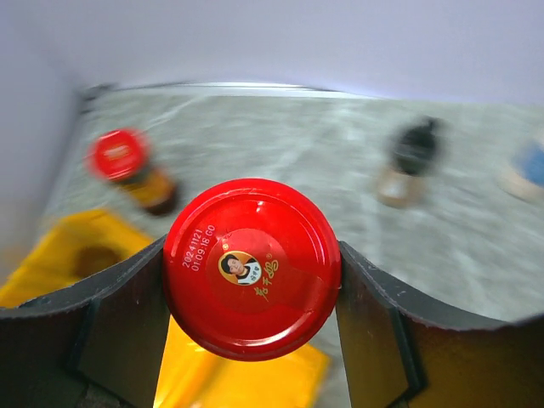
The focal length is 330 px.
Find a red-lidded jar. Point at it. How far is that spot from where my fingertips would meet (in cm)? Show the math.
Where the fingertips would meet: pixel (257, 245), depth ≈ 14.9 cm
Red-lidded jar: pixel (252, 268), depth ≈ 11.7 cm
Forward = object depth − fingertip depth = 11.7 − 14.9 = -3.2 cm
Right of the fingertips ≈ -0.1 cm
Down from the fingertips ≈ 0.4 cm
Distance = √(forward² + right² + down²) = √((-3.2)² + (-0.1)² + 0.4²) = 3.2 cm
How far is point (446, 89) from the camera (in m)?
0.511
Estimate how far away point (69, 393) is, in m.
0.069
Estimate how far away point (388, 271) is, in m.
0.427
